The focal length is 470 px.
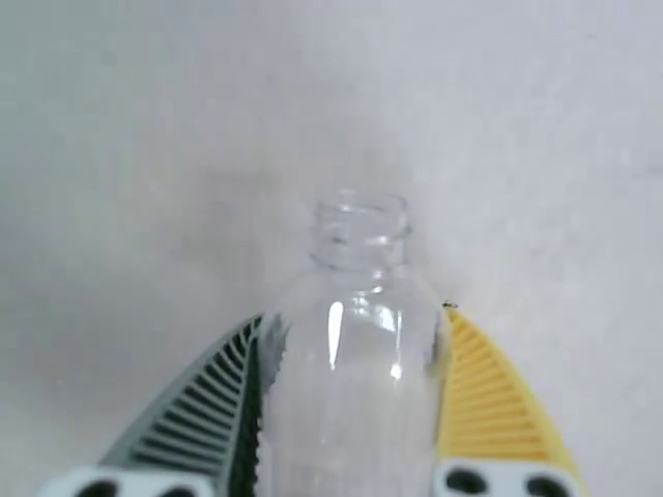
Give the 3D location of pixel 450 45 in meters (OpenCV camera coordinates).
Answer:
(0.030, -0.053, 0.122)

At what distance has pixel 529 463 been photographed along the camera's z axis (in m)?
0.088

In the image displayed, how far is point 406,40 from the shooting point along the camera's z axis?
12.2 centimetres

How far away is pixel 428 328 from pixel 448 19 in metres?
0.085

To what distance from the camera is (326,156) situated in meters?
0.131

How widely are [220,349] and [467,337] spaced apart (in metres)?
0.070

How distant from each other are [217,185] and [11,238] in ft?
0.208

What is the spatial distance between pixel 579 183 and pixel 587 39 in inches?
1.48

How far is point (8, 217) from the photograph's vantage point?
137mm

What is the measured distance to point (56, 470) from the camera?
0.526 ft

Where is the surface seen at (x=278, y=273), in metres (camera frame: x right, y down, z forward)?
(-0.017, 0.007, 0.141)

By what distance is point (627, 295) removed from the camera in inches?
5.49

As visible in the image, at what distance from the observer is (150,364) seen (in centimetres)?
14.9

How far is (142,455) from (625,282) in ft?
0.444

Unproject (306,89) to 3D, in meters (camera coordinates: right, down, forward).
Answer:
(-0.007, -0.043, 0.126)

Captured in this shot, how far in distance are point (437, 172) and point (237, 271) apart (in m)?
0.065

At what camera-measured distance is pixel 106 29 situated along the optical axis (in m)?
0.125

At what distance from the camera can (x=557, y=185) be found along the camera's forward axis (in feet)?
0.434
